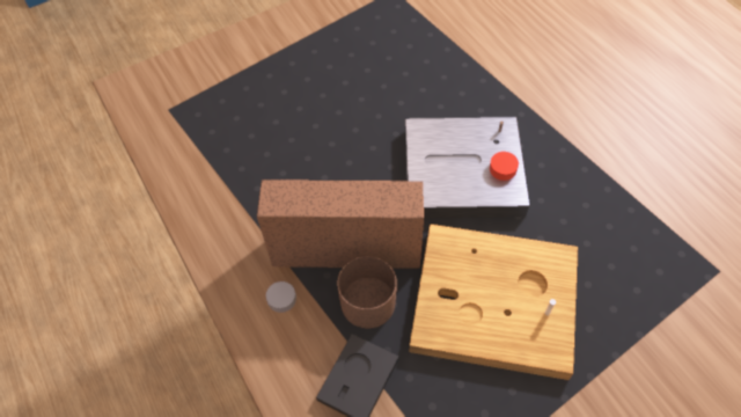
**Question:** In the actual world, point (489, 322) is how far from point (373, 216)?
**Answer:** about 17.2 cm

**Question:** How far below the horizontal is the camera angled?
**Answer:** about 58°

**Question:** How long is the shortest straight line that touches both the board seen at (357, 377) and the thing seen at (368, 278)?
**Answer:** about 1.4 cm

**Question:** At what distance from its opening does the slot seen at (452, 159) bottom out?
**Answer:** about 0.3 cm

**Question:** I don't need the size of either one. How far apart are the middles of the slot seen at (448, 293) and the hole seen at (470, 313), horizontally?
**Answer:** about 3.3 cm

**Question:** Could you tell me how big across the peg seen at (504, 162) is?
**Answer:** about 3.4 cm

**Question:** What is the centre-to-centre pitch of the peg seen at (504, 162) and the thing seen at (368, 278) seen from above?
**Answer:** about 23.3 cm

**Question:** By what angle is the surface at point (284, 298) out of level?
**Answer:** about 1°

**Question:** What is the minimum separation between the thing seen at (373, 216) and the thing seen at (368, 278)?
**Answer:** about 1.3 cm

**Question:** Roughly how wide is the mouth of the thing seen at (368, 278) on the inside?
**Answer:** about 6.0 cm

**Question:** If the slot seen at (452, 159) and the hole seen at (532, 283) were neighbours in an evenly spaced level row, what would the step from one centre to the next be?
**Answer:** about 18.4 cm

